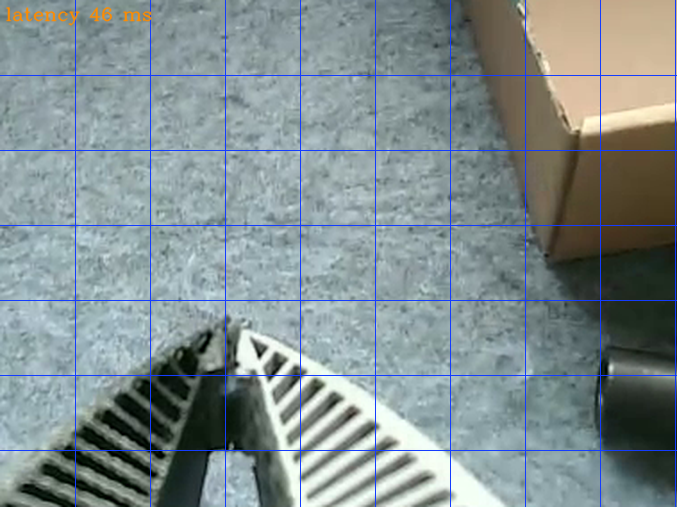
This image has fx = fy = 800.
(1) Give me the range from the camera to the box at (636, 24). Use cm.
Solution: around 23.2 centimeters
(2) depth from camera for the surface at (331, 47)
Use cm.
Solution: around 24.6 centimeters
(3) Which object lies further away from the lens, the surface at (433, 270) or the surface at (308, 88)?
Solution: the surface at (308, 88)
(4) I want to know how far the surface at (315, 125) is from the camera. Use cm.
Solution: around 23.2 centimeters
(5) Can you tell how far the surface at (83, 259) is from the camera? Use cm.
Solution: around 21.9 centimeters
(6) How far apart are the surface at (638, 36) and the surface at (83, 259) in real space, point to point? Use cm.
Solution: around 16.6 centimeters
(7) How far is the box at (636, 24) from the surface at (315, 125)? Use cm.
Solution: around 9.5 centimeters
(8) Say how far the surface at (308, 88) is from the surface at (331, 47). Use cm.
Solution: around 1.7 centimeters
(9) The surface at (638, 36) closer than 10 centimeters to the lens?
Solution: no
